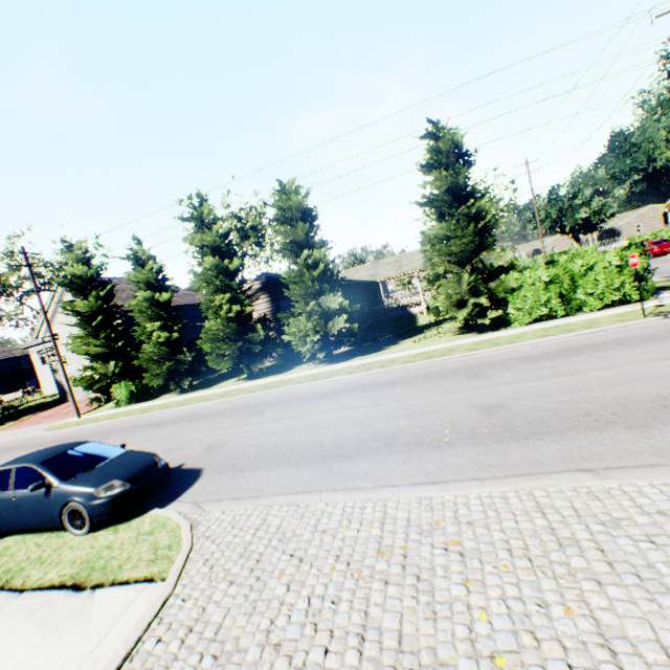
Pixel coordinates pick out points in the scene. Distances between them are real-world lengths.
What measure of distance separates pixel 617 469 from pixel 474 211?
1397cm

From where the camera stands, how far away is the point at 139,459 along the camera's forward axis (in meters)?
7.82

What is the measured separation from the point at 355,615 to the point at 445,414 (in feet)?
17.9

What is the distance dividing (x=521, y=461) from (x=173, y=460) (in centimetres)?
935

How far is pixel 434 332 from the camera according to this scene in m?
21.4

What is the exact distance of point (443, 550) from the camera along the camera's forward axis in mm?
4133

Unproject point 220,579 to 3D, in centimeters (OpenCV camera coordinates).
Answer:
(-158, 337, 462)

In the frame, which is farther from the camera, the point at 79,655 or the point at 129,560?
the point at 129,560

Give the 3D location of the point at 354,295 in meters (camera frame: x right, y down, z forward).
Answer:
(1.55, -3.15, 26.88)

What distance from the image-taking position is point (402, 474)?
6105 millimetres

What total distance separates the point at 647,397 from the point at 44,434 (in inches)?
1104

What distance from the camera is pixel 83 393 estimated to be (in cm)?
3238

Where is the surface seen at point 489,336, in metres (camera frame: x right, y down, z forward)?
(7.16, 0.07, 15.54)

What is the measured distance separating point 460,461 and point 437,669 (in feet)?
11.5

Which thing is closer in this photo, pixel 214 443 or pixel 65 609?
pixel 65 609

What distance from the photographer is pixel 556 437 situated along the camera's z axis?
19.9 feet

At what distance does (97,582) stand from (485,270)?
1699 centimetres

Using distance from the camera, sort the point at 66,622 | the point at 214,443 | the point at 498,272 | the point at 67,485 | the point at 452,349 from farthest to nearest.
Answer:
the point at 498,272 > the point at 452,349 > the point at 214,443 > the point at 67,485 > the point at 66,622

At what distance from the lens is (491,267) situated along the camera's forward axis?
17.7 metres

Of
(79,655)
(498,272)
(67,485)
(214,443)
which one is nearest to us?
(79,655)

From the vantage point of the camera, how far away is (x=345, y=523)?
5.14 m

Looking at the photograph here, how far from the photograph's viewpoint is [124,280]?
36594 millimetres

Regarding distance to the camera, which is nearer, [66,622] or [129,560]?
[66,622]
